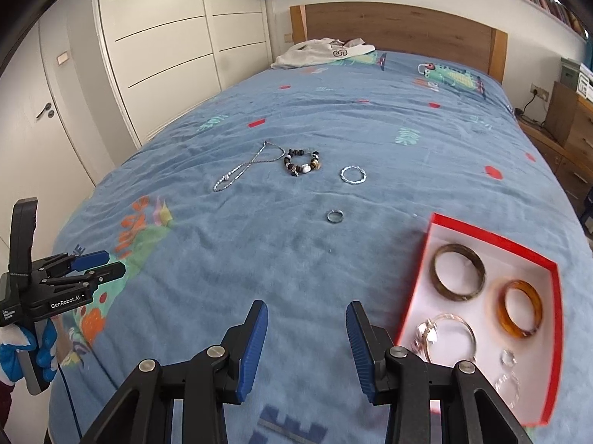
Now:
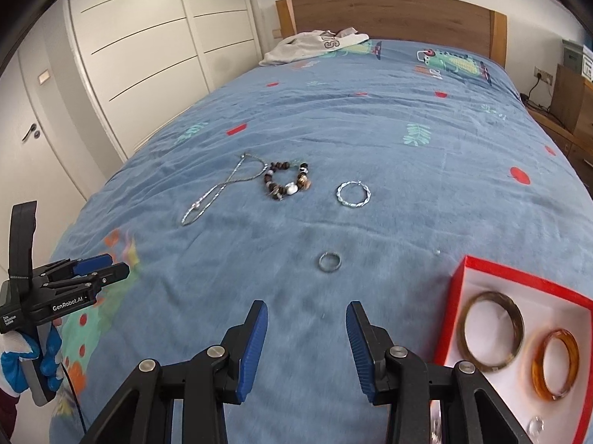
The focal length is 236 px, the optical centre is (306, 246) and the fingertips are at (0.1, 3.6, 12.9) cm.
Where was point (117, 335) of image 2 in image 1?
[147, 277]
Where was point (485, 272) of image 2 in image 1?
[450, 228]
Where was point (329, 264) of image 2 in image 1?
[334, 218]
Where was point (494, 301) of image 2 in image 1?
[460, 252]
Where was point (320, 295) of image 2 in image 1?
[328, 237]
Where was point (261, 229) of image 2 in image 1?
[282, 195]
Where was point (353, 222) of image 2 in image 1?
[352, 192]
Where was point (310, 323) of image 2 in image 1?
[320, 254]
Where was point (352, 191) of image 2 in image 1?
[352, 173]
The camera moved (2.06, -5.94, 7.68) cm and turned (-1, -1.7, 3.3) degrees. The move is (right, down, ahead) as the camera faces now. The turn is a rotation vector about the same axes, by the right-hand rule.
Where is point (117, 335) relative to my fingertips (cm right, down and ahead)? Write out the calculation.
In image 1: (147, 277)
Lens distortion: too large to triangulate
Depth by eye: about 20.8 cm
Right of the camera: about -23.6 cm
Down from the camera: about 11.1 cm
From the fingertips = (right, down, depth) - fingertips = (-23.6, 11.1, 20.8) - (0.1, 3.6, 12.9) = (-23.7, 7.5, 7.9) cm
Between the fingers? no
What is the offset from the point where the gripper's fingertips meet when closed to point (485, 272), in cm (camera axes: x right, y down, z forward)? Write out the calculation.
In image 1: (450, 228)
Lens distortion: too large to triangulate
Depth by eye: about 16.3 cm
Right of the camera: about 15.7 cm
Down from the camera: about 2.2 cm
From the fingertips = (right, down, depth) - fingertips = (15.7, 2.2, 16.3) - (0.1, 3.6, 12.9) = (15.6, -1.4, 3.4) cm
Between the fingers? no
